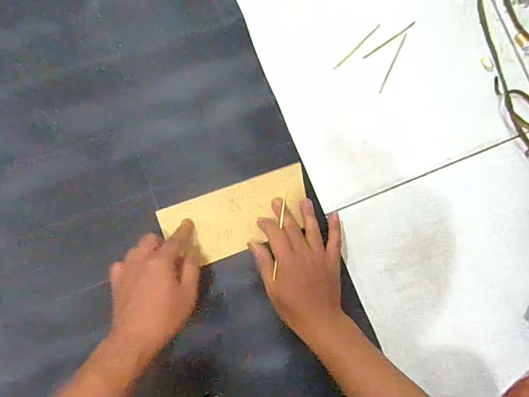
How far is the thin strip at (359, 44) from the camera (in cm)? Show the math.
Endpoints: (333, 69), (380, 24)
Real size ~ 9.3 cm
Size in pixels = sqrt((380 - 333)**2 + (69 - 24)**2) = 65 px
Focal length ~ 360 px
Depth = focal length * real size / size in pixels = 360 * 9.3 / 65 = 51.5 cm
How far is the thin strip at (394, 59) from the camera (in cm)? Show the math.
Endpoints: (406, 33), (379, 93)
Real size ~ 9.8 cm
Size in pixels = sqrt((406 - 379)**2 + (93 - 33)**2) = 66 px
Depth = focal length * real size / size in pixels = 360 * 9.8 / 66 = 53.5 cm
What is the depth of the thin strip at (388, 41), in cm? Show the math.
Endpoints: (363, 58), (415, 22)
Real size ~ 9.3 cm
Size in pixels = sqrt((415 - 363)**2 + (58 - 22)**2) = 63 px
Depth = focal length * real size / size in pixels = 360 * 9.3 / 63 = 53.1 cm
